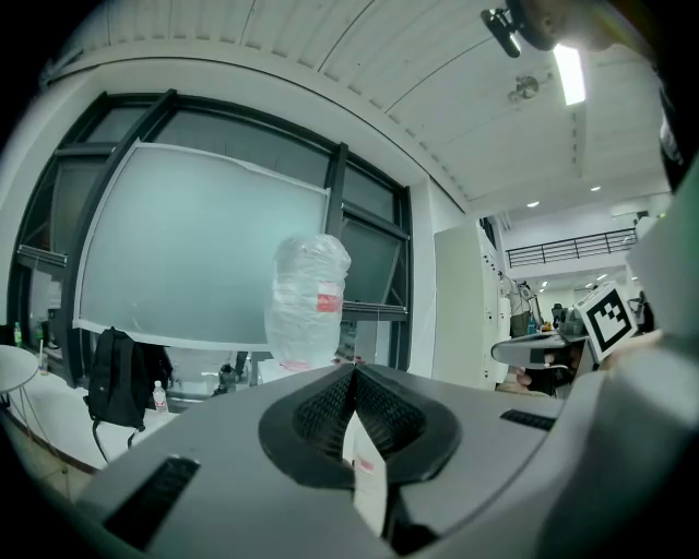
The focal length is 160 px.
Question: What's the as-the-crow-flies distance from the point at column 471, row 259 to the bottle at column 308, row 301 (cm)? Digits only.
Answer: 130.9

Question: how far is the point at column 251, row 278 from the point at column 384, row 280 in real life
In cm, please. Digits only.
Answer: 115.5

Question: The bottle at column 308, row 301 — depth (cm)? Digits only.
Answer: 48.7

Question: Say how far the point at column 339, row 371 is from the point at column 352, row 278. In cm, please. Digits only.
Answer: 126.6

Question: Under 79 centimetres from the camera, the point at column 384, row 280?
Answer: No

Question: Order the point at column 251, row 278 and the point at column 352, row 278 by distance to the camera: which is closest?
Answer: point at column 251, row 278

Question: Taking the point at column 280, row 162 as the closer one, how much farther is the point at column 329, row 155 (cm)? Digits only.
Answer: 26.5

